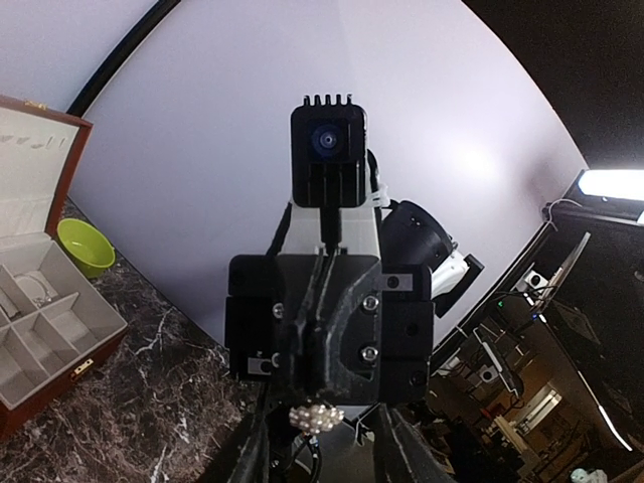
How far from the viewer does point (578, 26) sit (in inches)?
50.12

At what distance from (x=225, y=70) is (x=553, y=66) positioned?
215.9cm

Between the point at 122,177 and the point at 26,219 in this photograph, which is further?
the point at 122,177

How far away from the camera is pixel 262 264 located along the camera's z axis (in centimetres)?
16.6

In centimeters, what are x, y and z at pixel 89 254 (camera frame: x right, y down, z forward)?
(-38.9, 1.9, 51.2)

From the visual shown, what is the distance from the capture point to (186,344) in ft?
1.89

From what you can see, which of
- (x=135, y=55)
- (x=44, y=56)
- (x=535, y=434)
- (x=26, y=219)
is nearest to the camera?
(x=26, y=219)

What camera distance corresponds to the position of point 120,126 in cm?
66.7

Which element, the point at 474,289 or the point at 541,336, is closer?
the point at 474,289

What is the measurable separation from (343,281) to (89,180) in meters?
0.79

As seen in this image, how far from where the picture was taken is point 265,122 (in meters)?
0.68

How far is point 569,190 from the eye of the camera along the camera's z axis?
68.4 cm

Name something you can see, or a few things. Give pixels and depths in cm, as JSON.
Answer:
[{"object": "glossy lime-green bowl", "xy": [86, 247], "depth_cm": 51.1}, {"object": "red-brown box", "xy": [81, 317], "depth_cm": 39.7}]

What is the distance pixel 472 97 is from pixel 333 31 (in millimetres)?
336

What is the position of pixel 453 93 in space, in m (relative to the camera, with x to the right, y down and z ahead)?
(0.306, -0.328, 0.666)

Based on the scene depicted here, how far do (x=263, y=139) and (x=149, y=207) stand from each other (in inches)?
11.42

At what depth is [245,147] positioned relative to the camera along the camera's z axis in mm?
682

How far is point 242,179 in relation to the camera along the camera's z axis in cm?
69.2
